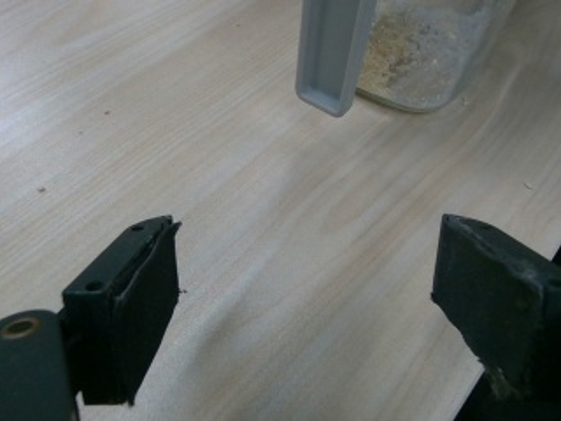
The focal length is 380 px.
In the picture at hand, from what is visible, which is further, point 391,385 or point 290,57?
point 290,57

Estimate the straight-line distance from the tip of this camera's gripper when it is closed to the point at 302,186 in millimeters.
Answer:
41

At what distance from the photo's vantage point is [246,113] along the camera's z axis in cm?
17.0

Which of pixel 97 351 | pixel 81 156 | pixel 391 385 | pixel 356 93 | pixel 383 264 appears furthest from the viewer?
pixel 356 93

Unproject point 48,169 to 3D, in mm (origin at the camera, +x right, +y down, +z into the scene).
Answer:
(-95, -17, 153)

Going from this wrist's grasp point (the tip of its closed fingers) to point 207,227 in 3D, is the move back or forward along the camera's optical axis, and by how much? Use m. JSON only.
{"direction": "forward", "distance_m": 0.028}

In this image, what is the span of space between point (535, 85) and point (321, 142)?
4.33 inches

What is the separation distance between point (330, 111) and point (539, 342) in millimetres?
97

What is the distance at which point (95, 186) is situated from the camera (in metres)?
0.149

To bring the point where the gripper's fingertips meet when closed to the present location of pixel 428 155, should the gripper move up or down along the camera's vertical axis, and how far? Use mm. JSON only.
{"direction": "up", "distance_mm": 31}

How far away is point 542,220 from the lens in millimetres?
143

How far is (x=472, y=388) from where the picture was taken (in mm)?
116

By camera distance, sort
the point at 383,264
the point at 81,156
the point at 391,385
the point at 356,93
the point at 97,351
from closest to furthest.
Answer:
the point at 97,351
the point at 391,385
the point at 383,264
the point at 81,156
the point at 356,93

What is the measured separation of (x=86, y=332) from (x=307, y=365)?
73 millimetres

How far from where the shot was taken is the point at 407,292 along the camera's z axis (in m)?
0.129

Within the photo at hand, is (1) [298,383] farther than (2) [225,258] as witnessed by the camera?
No

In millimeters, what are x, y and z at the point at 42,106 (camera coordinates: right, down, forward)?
(-108, -47, 171)

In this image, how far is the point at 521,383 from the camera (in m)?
0.066

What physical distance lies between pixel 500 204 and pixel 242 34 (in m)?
0.148

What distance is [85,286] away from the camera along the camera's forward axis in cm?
6.3

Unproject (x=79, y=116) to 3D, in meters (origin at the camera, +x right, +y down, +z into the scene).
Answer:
(-0.089, -0.042, 0.168)

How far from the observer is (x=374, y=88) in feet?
0.553

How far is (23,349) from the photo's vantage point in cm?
5.5

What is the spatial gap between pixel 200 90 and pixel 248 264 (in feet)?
0.296

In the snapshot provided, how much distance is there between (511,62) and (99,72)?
0.203 meters

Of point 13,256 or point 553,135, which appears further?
point 553,135

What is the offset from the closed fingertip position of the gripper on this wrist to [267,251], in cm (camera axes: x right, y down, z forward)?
(-1.3, 0.7, 2.3)
